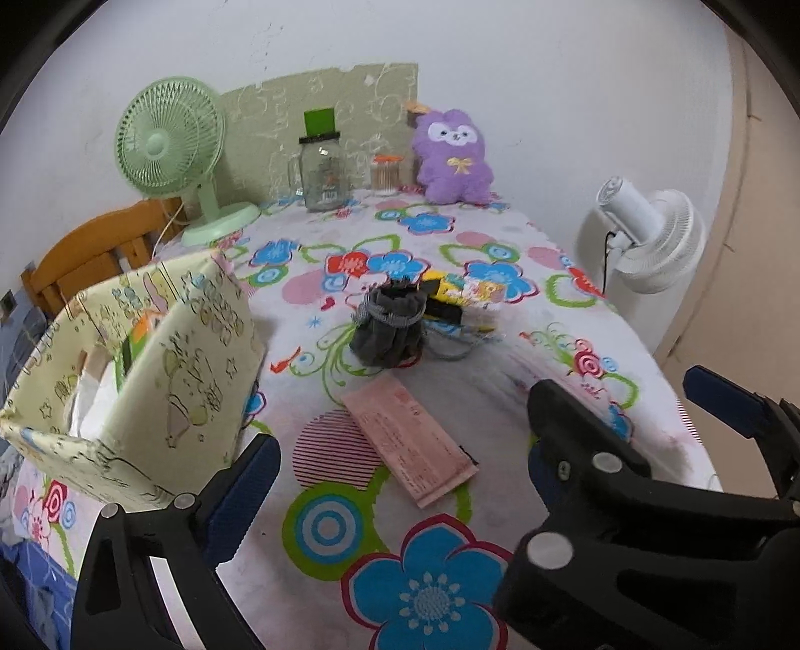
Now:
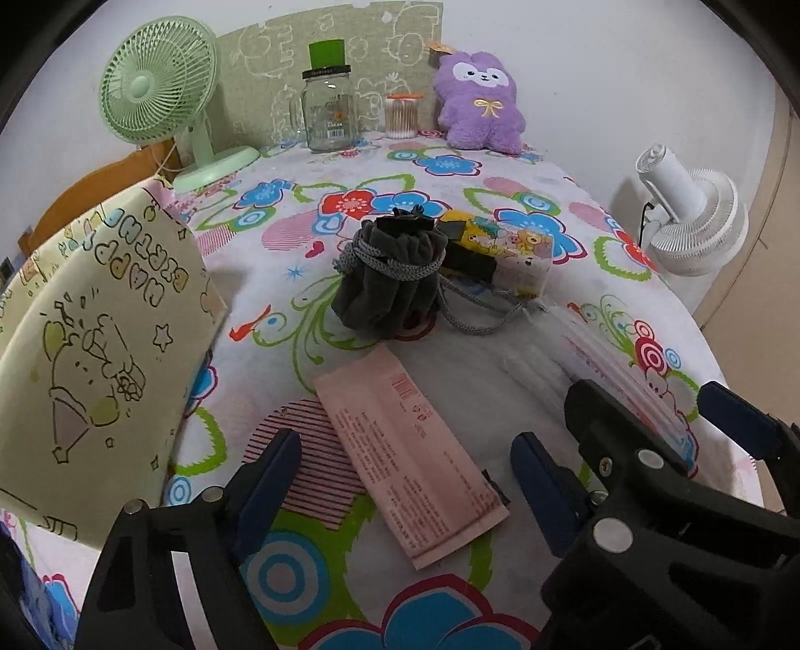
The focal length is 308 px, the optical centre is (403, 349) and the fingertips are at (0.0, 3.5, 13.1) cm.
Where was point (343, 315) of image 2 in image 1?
[358, 353]
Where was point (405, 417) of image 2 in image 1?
[405, 414]
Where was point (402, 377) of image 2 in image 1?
[401, 390]
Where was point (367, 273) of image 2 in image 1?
[374, 323]
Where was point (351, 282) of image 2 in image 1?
[364, 330]
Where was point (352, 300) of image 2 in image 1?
[364, 343]
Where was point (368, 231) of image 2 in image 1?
[374, 295]
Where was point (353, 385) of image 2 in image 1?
[368, 398]
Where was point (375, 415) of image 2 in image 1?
[385, 415]
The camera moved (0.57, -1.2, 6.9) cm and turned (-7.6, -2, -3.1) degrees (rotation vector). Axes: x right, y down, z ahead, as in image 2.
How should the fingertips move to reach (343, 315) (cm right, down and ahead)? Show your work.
Match in image 1: (358, 353)
Lens distortion: small
Without the rotation = (358, 353) rotated by (7.6, 2, 3.1) degrees = (370, 310)
Disparity in x = 370 - 343 = 27 px
Pixels from centre = 370 - 403 = -33 px
Depth = (focal length * move right - pixels from centre * move ahead) / disparity = (308 * 0.57 - (-33) * 6.9) / 27 = (175.56 - (-227.7)) / 27 = 403.26 / 27 = 14.9 cm
Right of the camera = (x - centre x) * depth / focal length = (343 - 403) * 14.9 / 308 = -2.9 cm
Down from the camera = (y - centre y) * depth / focal length = (315 - 349) * 14.9 / 308 = -1.6 cm
Offset = (right, down, depth) - fingertips = (-2.9, -1.6, 14.9) - (0.0, 3.5, 13.1) = (-2.9, -5.1, 1.8) cm
Would the fingertips close on that exact spot? no
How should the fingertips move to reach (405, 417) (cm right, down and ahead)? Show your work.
Match in image 1: (405, 414)
Lens distortion: small
Without the rotation = (405, 414) rotated by (7.6, 2, 3.1) degrees = (413, 373)
Disparity in y = 373 - 417 = -44 px
Pixels from centre = 373 - 349 = 24 px
Depth = (focal length * move down - pixels from centre * move ahead) / disparity = (308 * (-1.2) - 24 * 6.9) / (-44) = (-369.6 - 165.6) / (-44) = -535.2 / (-44) = 12.2 cm
Right of the camera = (x - centre x) * depth / focal length = (405 - 403) * 12.2 / 308 = 0.1 cm
Down from the camera = (y - centre y) * depth / focal length = (417 - 349) * 12.2 / 308 = 2.7 cm
Offset = (right, down, depth) - fingertips = (0.1, 2.7, 12.2) - (0.0, 3.5, 13.1) = (0.1, -0.8, -0.9) cm
Would the fingertips close on that exact spot? yes
